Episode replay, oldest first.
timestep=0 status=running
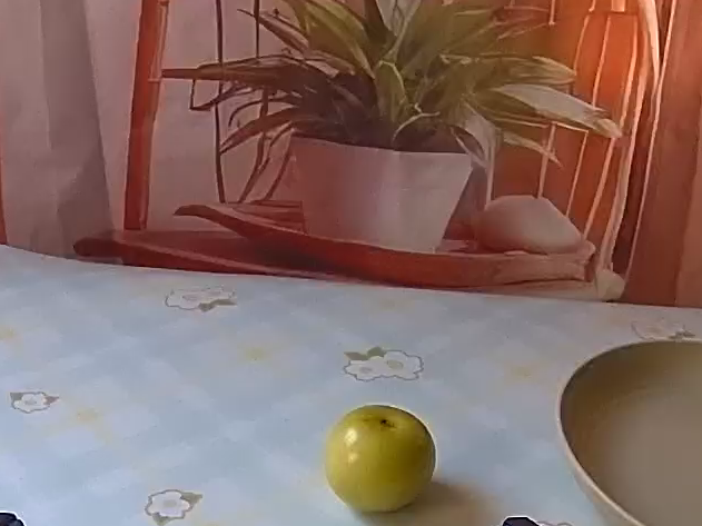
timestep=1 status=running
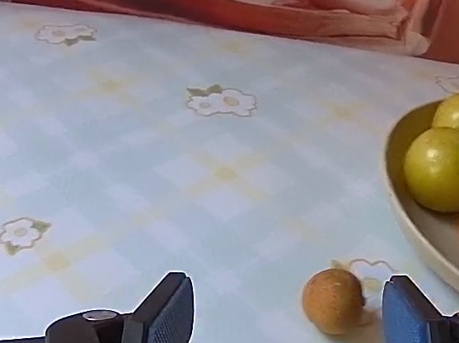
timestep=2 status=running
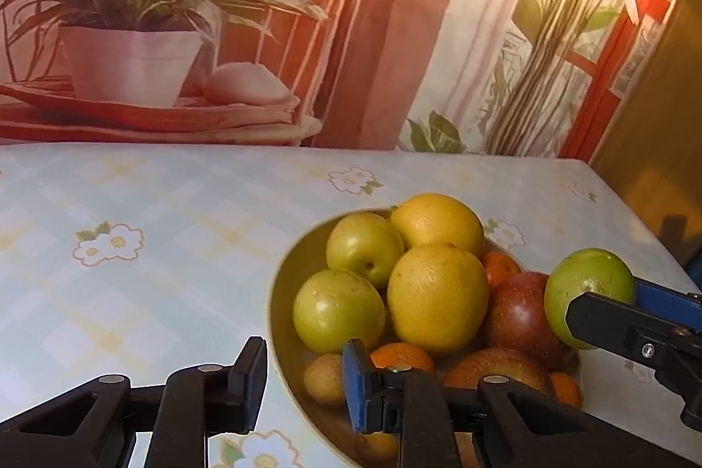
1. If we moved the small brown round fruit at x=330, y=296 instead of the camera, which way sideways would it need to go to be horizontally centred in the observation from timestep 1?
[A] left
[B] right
A
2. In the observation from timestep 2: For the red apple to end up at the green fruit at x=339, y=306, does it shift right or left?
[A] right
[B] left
B
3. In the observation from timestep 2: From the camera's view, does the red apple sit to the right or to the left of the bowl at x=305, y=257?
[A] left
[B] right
B
